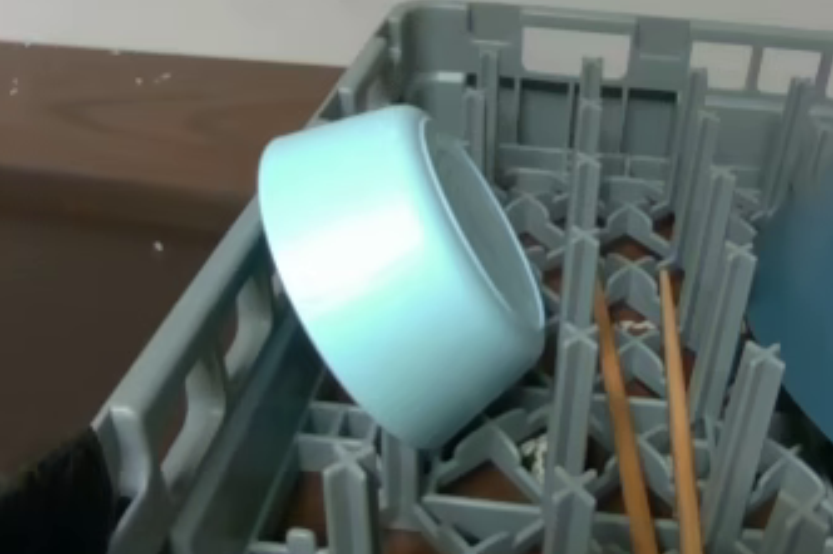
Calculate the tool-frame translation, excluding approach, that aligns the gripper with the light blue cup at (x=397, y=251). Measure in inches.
1.5 in left, 1.5 in down
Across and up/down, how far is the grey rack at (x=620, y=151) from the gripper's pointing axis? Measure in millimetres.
50 mm right, 106 mm down
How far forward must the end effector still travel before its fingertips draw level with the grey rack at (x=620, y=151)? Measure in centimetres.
38.2 cm
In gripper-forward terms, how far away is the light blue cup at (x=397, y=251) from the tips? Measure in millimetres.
131 mm
